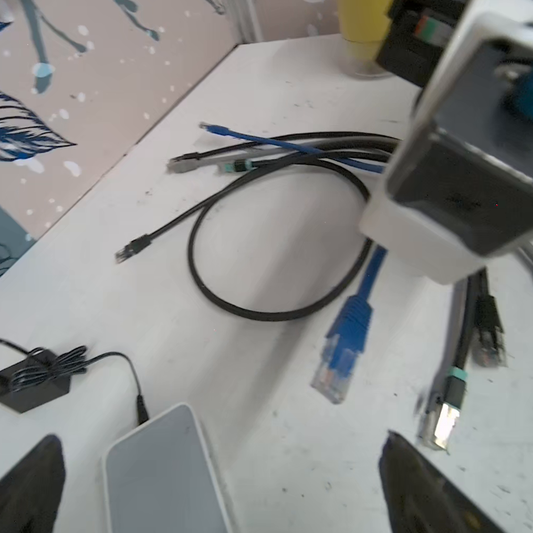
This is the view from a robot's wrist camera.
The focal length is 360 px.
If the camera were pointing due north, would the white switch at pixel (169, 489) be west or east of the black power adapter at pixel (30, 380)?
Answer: east
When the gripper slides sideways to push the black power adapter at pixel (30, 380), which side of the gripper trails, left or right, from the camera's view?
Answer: right
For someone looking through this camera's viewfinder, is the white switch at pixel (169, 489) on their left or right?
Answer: left
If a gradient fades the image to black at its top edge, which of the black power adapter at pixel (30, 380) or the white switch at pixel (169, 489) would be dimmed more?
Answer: the black power adapter
